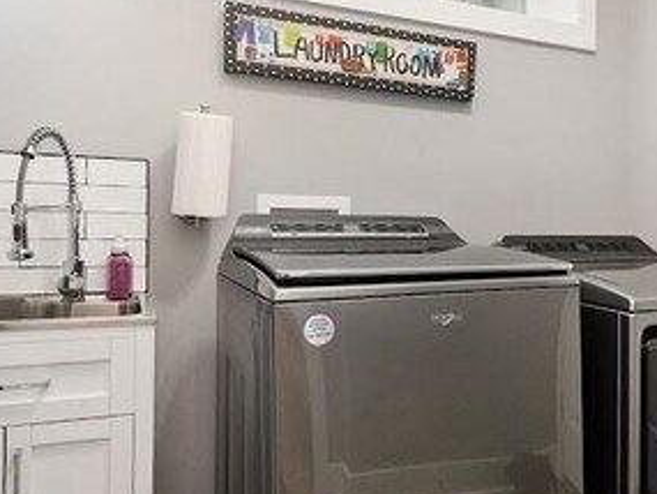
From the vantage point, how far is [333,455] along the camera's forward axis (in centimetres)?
136

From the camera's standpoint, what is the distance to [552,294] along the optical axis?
1.51 meters

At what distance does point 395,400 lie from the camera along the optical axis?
1401 mm

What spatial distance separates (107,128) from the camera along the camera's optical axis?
81.1 inches

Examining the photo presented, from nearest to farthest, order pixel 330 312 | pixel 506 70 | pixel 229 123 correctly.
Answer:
pixel 330 312
pixel 229 123
pixel 506 70

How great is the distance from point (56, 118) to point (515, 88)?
154 cm

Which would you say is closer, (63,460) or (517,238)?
(63,460)

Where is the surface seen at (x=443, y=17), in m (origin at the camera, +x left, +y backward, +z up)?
(-0.42, -2.33, 0.83)

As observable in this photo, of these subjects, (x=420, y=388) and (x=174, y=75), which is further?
(x=174, y=75)

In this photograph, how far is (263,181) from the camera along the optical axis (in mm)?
2182

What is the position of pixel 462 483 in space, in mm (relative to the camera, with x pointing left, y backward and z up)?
(-298, -1452, -511)

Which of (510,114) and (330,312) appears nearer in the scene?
(330,312)

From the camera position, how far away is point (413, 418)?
4.65ft

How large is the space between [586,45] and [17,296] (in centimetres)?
214

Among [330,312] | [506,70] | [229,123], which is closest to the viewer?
[330,312]

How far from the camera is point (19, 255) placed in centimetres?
190

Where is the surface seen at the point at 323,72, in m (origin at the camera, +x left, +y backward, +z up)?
(0.00, -2.19, 0.57)

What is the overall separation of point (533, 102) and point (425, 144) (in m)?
0.51

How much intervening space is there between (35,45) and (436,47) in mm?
1226

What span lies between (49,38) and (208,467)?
1338mm

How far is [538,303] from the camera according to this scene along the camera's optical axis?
150 centimetres

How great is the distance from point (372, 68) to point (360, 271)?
108cm

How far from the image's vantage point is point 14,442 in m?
1.55
